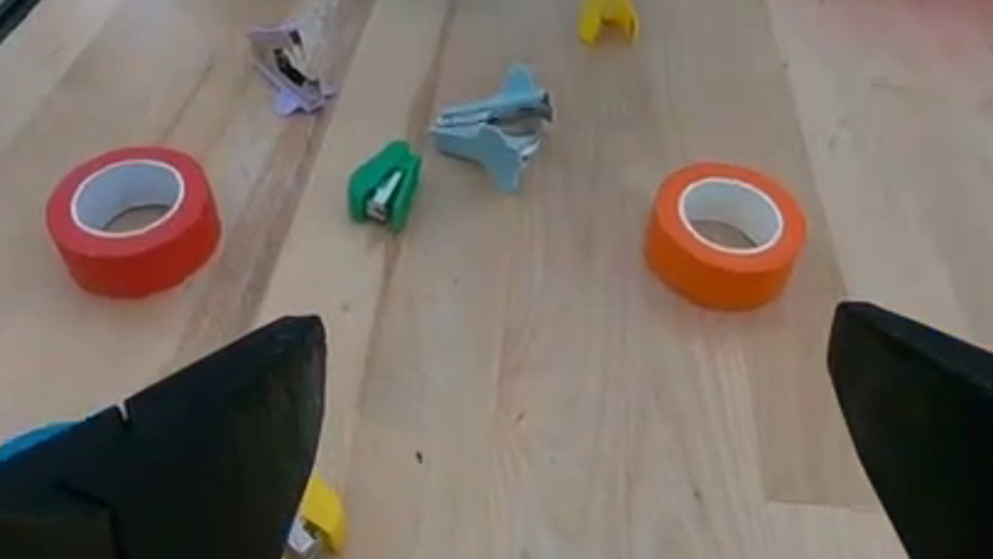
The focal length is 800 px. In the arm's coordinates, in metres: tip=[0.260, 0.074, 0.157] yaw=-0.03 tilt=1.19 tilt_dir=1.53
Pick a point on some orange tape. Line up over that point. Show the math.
Orange tape: at (729, 278)
Spot straight below the gripper: below the picture
Offset right in the picture: about 0.081 m
Offset up in the picture: about 0.137 m
Picture right, in the arm's axes = (cos(yaw), sin(yaw)) = (cos(-0.03), sin(-0.03)) = (1.000, -0.030)
Picture up, in the arm's axes = (-sin(yaw), cos(yaw)) = (0.030, 1.000)
Move = offset right * picture right + offset up * picture up = 0.081 * (1.000, -0.030) + 0.137 * (0.030, 1.000) = (0.085, 0.135) m
Target = tip + move = (0.260, 0.074) + (0.085, 0.135) = (0.345, 0.209) m
Length of the move = sqrt(0.085^2 + 0.135^2) = 0.160 m
Lined up to begin with (within 0.02 m)? 0.160 >= 0.02, so no
